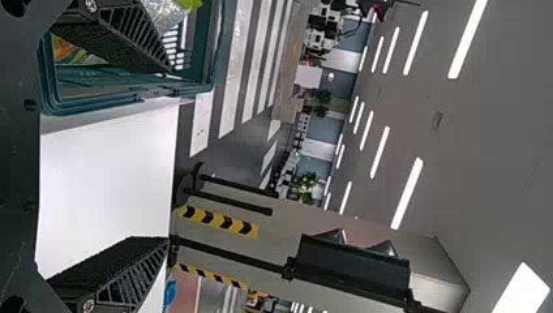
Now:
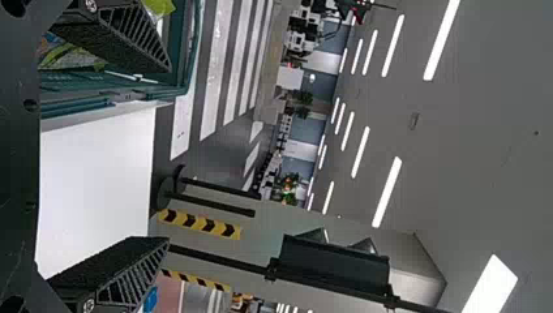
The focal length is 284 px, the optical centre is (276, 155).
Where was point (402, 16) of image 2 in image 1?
[426, 12]
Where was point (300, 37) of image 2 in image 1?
[319, 35]
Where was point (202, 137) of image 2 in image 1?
[221, 135]
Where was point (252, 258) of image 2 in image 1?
[269, 257]
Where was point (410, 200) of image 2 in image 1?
[431, 202]
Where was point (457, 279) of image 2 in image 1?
[481, 286]
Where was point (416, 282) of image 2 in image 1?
[437, 287]
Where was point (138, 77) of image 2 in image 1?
[163, 74]
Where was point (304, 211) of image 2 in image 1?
[321, 211]
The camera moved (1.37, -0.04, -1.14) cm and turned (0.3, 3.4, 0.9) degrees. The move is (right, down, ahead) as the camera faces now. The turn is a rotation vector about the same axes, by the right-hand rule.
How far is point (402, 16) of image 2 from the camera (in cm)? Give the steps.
Match in image 1: (426, 12)
Lens distortion: small
Without the rotation = (426, 12) rotated by (-0.3, -3.4, -0.9) degrees = (403, 16)
Shift in x = 403 - 402 = 1 px, too small to triangulate
Depth by eye ~ 579.5 cm
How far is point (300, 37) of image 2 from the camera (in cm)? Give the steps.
Match in image 1: (319, 35)
Lens distortion: small
Without the rotation = (319, 35) rotated by (-0.3, -3.4, -0.9) degrees = (300, 37)
Shift in x = 300 - 300 = 0 px, too small to triangulate
Depth by eye ~ 865.3 cm
